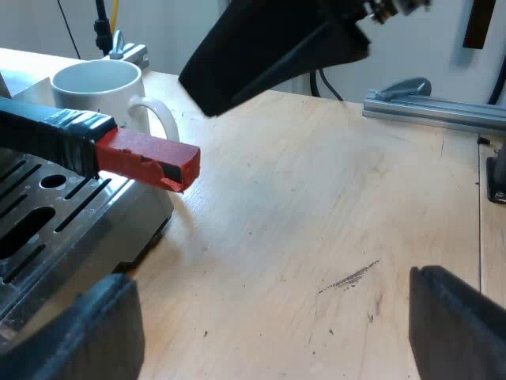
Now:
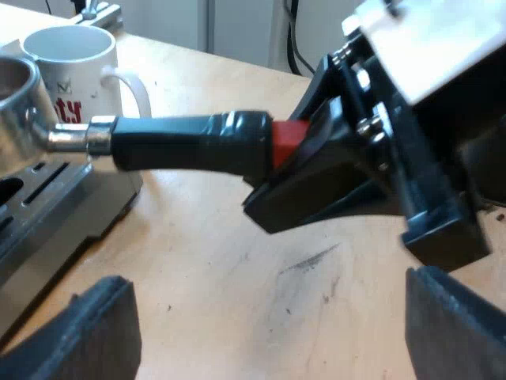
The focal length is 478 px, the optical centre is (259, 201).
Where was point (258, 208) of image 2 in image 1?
moved
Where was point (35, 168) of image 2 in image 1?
[66, 197]
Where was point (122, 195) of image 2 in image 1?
[153, 221]
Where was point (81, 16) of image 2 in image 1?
[108, 57]
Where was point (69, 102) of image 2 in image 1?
hidden
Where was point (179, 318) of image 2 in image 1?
[216, 343]
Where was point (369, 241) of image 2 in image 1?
[411, 255]
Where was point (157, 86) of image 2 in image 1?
[184, 117]
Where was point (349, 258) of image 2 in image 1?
[391, 274]
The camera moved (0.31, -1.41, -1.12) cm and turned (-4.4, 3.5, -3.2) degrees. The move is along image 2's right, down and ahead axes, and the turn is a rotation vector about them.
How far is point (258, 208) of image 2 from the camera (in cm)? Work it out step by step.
Match in image 1: it moved, so can't triangulate
Estimated depth ≈ 21.9 cm
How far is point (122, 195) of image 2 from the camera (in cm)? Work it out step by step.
Match in image 1: (153, 221)
Lens distortion: small
Without the rotation = (153, 221) rotated by (4.4, -3.5, 3.2) degrees = (122, 177)
Shift in y = 177 − 195 = -18 px
Pixels from centre = 177 − 201 = -24 px
Depth = (focal length × move down − pixels from centre × move ahead) ÷ shift = (478 × (-1.41) − (-24) × (-1.12)) ÷ (-18) = (-673.98 − 26.88) ÷ (-18) = -700.86 ÷ (-18) = 38.9 cm
